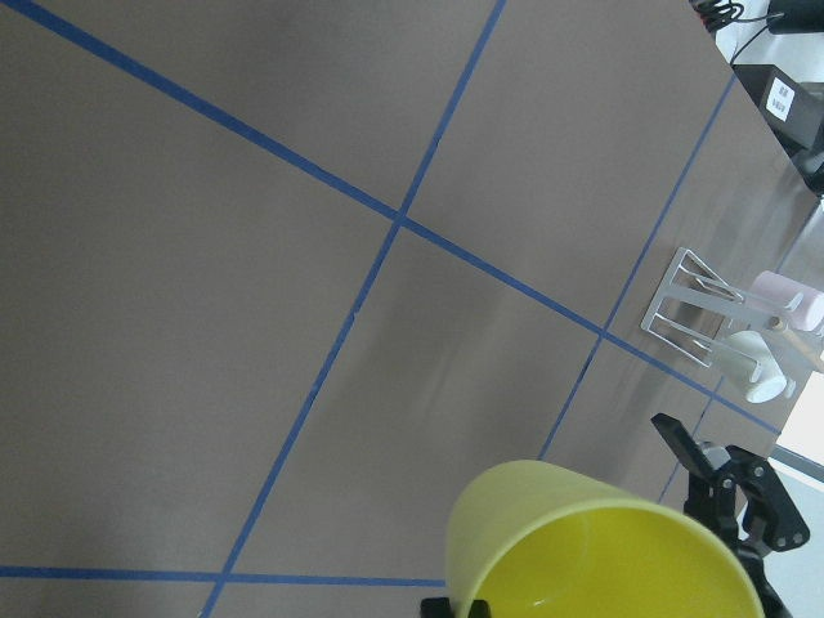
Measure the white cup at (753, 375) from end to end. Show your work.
Actual span ≈ 9.9 cm
Edges: (730, 336), (768, 399)
Span in the image = √((768 - 730)² + (399 - 336)²) = 74 px
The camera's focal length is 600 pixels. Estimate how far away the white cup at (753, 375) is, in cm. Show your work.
Distance from the camera = focal length · actual span / span in the image = 600 · 9.9 / 74 = 80.3 cm
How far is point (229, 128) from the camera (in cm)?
46.2
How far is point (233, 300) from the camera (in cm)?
50.7
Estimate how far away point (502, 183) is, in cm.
63.8
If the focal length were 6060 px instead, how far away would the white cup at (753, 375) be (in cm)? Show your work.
Distance from the camera = focal length · actual span / span in the image = 6060 · 9.9 / 74 = 810.7 cm
